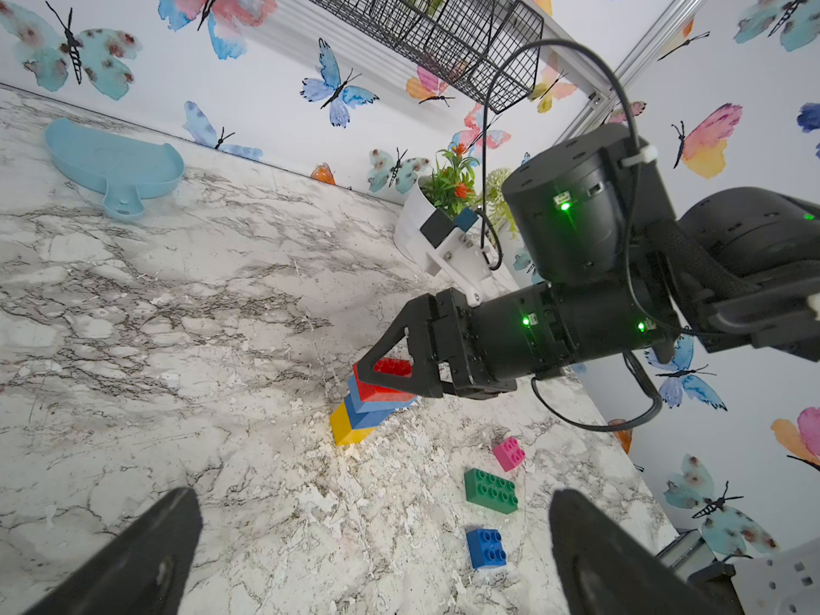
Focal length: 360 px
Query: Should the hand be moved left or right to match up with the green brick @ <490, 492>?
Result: right
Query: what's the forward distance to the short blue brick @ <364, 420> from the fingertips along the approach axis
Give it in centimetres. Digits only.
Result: 19.3
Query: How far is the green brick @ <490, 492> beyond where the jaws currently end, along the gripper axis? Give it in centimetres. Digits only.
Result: 22.4
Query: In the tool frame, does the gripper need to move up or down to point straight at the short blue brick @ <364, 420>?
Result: down
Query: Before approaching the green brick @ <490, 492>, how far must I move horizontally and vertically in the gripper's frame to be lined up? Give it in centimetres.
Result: right: 14.2, down: 29.8
